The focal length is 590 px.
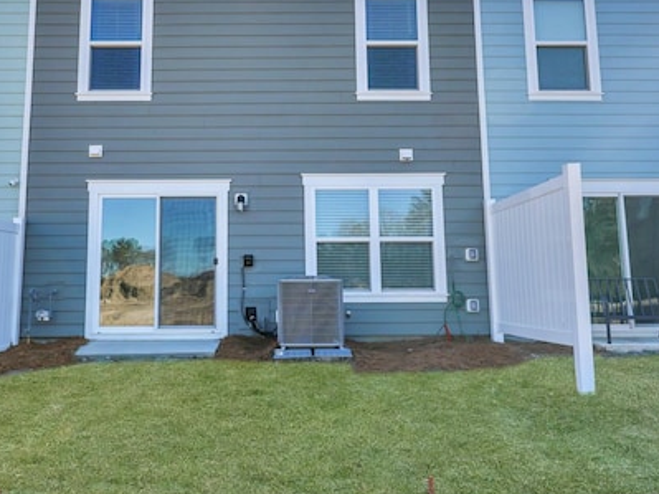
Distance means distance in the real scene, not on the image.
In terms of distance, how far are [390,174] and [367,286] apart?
1.50 metres

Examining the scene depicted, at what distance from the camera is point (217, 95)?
7.61m

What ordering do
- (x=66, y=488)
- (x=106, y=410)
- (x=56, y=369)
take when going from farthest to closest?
1. (x=56, y=369)
2. (x=106, y=410)
3. (x=66, y=488)

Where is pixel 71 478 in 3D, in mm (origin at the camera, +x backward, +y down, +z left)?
(-3758, 1507, 1684)

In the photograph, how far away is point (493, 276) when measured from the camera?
7.81 metres

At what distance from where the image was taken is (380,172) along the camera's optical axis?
781cm

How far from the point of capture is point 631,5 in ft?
27.6

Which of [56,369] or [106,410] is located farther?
[56,369]

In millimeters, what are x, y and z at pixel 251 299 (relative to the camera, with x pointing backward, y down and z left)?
(-7503, 670, 1008)

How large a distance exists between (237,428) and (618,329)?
5.53m

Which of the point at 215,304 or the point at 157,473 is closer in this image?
the point at 157,473

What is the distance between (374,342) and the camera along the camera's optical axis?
7639mm

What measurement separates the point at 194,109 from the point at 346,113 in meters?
2.03

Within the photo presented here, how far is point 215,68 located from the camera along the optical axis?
7615mm

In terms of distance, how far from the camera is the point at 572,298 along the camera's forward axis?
5524mm

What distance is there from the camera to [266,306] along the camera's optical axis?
24.7 ft

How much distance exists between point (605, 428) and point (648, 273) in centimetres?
397

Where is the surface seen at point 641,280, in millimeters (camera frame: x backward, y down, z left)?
(-8172, 397, -3967)

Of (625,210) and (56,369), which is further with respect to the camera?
(625,210)

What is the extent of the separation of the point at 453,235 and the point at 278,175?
2408 millimetres

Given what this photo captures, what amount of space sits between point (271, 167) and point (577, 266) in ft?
12.6

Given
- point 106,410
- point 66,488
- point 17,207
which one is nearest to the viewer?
point 66,488

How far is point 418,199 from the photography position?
7910 mm
